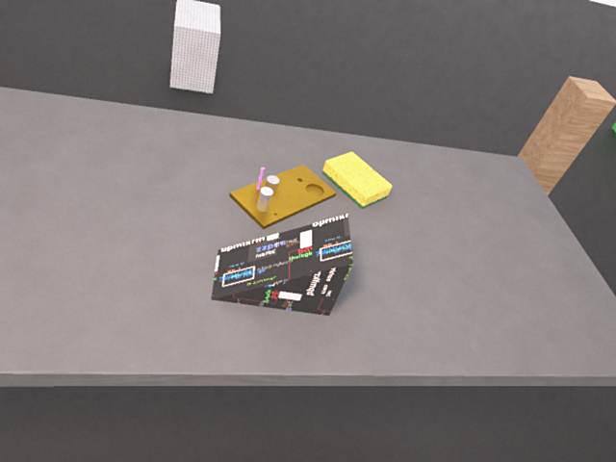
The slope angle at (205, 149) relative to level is 0 deg.
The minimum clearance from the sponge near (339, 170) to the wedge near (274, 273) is 156 mm.
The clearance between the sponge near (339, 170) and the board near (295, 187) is 19 mm.
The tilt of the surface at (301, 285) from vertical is 0 deg.
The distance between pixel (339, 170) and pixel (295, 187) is 84 mm.
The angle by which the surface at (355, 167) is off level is 0 deg.
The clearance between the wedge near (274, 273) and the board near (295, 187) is 55 mm.
